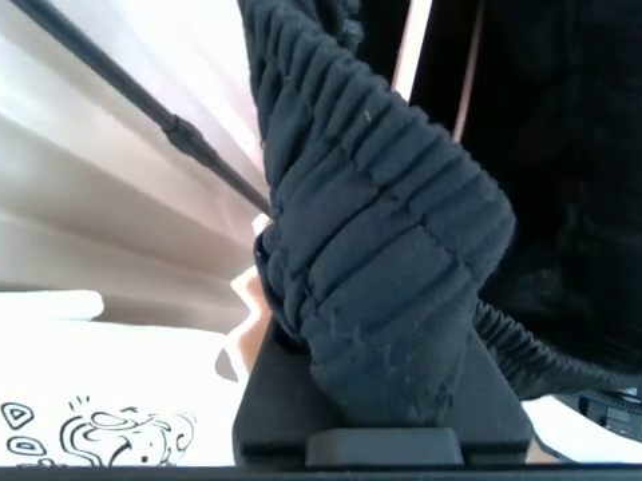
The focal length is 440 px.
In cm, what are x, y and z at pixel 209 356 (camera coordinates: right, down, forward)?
(-23.1, 23.9, 89.9)

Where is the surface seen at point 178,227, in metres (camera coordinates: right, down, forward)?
(-0.297, -0.027, 0.910)

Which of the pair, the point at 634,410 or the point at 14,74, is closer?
the point at 14,74

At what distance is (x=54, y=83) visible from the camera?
0.612m

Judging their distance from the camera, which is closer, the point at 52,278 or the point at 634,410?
the point at 52,278

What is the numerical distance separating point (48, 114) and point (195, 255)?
495mm

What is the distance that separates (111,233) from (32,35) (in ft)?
1.099

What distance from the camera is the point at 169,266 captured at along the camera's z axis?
38.05 inches

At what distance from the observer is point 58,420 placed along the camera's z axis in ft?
1.552

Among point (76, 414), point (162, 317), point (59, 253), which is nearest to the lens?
point (76, 414)

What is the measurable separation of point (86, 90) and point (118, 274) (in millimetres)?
307

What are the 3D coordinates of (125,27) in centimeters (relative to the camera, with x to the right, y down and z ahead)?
(-30.4, -33.1, 67.0)

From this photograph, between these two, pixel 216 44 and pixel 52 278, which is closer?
pixel 52 278

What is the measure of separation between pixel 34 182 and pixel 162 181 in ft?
0.830

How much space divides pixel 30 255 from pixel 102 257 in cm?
15.9

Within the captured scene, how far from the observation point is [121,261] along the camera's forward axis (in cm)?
79.7

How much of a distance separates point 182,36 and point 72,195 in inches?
14.12

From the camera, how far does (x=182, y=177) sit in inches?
36.34

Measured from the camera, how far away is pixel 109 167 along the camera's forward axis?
2.251 feet

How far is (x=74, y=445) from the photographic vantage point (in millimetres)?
449

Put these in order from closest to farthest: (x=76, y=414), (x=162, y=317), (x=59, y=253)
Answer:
(x=76, y=414), (x=59, y=253), (x=162, y=317)

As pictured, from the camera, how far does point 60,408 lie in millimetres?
491

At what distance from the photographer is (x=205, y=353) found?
88.4cm
